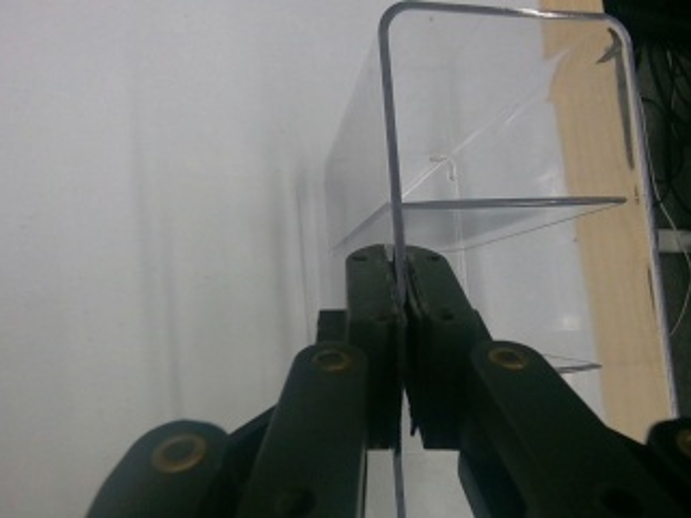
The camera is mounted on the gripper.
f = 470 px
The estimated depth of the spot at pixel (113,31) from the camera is 19.0 centimeters.
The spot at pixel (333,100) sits 22.8 centimeters from the camera.
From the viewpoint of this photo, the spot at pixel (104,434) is 16.7 centimeters away.
